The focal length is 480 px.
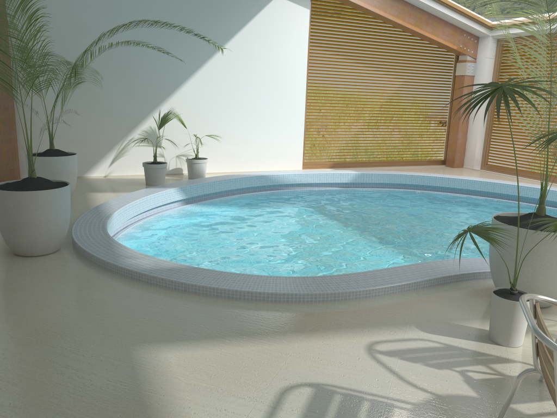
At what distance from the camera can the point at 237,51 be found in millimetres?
9294

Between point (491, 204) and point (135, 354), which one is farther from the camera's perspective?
point (491, 204)

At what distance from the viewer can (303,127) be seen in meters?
10.2

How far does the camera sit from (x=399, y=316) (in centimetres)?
352

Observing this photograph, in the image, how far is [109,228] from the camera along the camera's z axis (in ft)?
18.4

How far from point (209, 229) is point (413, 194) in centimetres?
476

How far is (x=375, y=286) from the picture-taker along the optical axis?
387 cm

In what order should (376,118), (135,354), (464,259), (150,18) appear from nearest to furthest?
(135,354) < (464,259) < (150,18) < (376,118)

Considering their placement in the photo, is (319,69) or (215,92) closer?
(215,92)

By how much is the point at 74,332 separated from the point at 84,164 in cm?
610

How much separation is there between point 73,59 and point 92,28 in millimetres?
614

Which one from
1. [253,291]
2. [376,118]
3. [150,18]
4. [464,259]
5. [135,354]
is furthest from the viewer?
[376,118]

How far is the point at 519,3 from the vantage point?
49.7 ft

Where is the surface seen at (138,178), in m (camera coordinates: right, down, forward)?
(-2.56, -0.56, 8.81)

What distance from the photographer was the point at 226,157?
9.67 m

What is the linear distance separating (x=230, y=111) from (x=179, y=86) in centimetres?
108

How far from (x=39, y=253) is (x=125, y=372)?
7.58 feet

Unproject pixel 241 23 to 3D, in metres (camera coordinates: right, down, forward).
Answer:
(-0.71, -3.54, 9.21)

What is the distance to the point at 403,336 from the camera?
3232 millimetres

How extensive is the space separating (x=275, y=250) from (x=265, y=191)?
3.65 meters

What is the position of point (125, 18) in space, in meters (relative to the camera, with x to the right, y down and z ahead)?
(-2.65, -3.30, 8.37)

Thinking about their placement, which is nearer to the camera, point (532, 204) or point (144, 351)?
point (144, 351)

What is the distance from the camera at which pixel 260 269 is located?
511 cm
